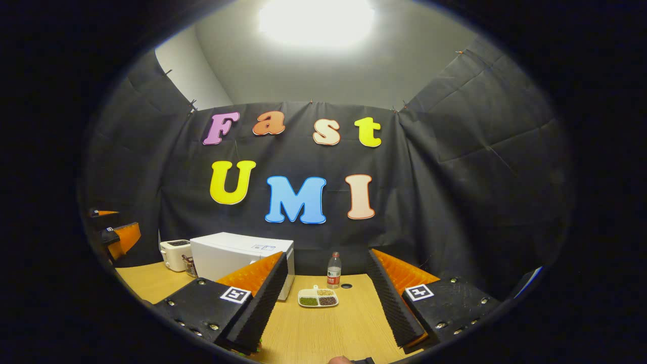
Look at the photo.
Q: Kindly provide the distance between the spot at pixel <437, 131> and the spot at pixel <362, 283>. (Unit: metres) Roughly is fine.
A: 1.03
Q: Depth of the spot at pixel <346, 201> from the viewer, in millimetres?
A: 938
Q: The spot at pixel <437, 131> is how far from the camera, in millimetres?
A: 730
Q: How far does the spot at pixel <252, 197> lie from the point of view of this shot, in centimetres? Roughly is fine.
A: 89
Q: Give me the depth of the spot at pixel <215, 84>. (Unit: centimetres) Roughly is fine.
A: 161
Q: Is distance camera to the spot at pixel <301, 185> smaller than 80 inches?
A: yep
